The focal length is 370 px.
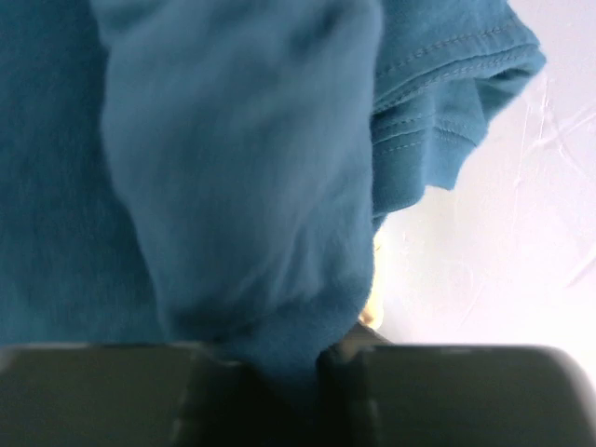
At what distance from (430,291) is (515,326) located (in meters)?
0.063

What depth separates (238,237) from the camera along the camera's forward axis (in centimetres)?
8.3

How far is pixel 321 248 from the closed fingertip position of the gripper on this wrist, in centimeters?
6.3

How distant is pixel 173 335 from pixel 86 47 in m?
0.077

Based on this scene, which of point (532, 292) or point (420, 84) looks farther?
point (532, 292)

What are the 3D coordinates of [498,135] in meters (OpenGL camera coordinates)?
(0.115, 0.051, -0.205)

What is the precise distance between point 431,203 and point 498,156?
5.6cm

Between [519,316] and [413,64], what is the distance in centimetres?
21.5

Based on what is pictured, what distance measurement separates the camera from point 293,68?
0.282 feet

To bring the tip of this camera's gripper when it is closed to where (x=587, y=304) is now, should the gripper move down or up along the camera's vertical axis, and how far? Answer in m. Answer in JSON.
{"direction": "down", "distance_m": 0.027}

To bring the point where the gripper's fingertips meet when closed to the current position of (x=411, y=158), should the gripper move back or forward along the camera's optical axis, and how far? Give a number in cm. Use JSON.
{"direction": "back", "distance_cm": 2.3}

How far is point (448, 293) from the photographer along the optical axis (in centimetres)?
28.4

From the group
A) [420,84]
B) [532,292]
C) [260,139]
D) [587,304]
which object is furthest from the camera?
[532,292]

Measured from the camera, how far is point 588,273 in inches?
8.09

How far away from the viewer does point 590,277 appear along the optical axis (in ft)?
0.675

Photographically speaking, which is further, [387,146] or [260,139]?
[387,146]

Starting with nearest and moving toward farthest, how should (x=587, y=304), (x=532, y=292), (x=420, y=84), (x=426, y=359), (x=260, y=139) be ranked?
(x=426, y=359) < (x=260, y=139) < (x=420, y=84) < (x=587, y=304) < (x=532, y=292)

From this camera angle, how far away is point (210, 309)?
0.085 m

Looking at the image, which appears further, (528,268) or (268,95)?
(528,268)

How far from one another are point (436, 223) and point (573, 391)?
0.243 m

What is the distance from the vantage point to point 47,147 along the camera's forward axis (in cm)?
9.6

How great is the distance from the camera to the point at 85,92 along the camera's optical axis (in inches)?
3.74

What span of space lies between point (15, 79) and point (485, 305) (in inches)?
11.39

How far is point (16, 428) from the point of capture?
30 millimetres

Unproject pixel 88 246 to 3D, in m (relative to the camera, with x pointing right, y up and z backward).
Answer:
(-0.057, -0.006, -0.099)

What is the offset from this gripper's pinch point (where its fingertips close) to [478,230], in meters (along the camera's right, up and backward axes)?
(0.123, 0.017, -0.092)

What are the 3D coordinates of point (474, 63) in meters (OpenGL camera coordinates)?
(0.056, 0.051, -0.113)
